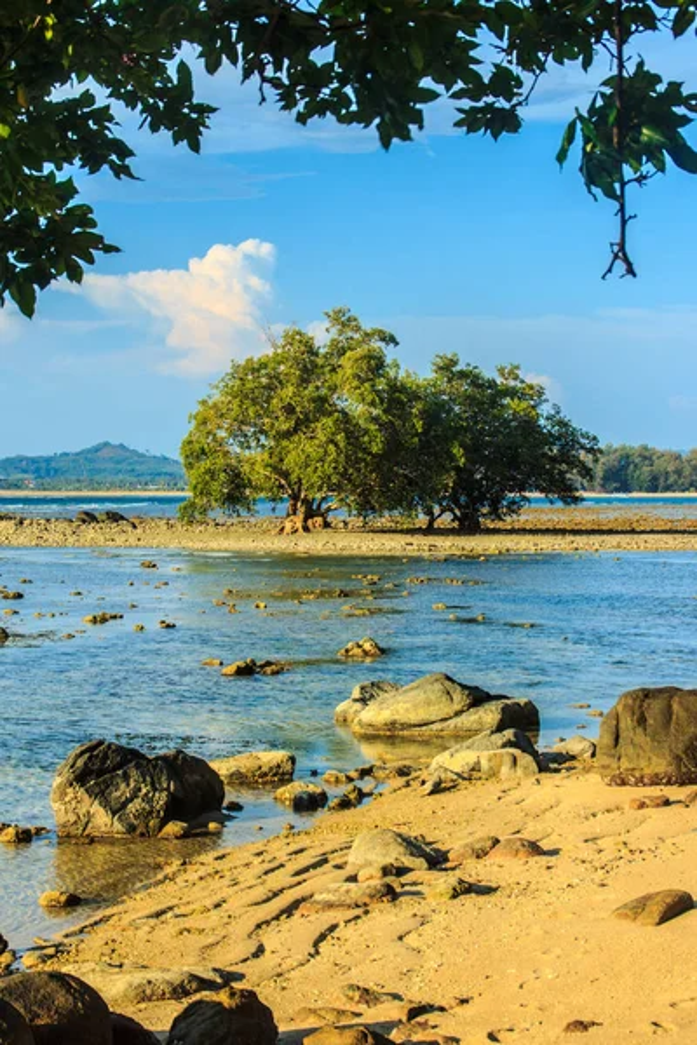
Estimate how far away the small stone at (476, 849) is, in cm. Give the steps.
Edge pixels: (447, 857), (499, 842)
Physical span ≈ 40.4 cm
Apparent span = √((499 − 447)² + (857 − 842)²) = 54 px
Focal length ≈ 1310 px
Distance from the camera = focal length × physical span / apparent span = 1310 × 40.4 / 54 = 980.1 cm
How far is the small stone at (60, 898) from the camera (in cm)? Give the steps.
Edge pixels: (38, 900), (81, 899)
Physical span ≈ 32.8 cm
Apparent span = √((81 − 38)² + (900 − 899)²) = 43 px
Distance from the camera = focal length × physical span / apparent span = 1310 × 32.8 / 43 = 999.3 cm
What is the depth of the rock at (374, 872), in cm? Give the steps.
Edge pixels: (356, 875), (396, 870)
Physical span ≈ 29.0 cm
Apparent span = √((396 − 356)² + (875 − 870)²) = 40 px
Distance from the camera = focal length × physical span / apparent span = 1310 × 29.0 / 40 = 949.8 cm
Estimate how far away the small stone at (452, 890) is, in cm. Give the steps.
Edge pixels: (427, 893), (472, 884)
Physical span ≈ 29.9 cm
Apparent span = √((472 − 427)² + (893 − 884)²) = 46 px
Distance from the camera = focal length × physical span / apparent span = 1310 × 29.9 / 46 = 851.5 cm
